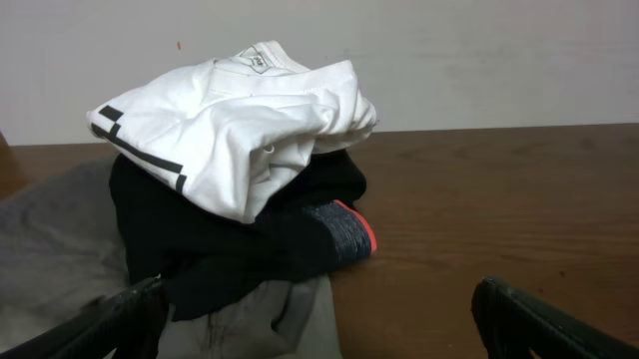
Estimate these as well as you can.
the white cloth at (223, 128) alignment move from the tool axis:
6.6 centimetres left, then 0.8 centimetres up
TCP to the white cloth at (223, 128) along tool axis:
13.9 centimetres
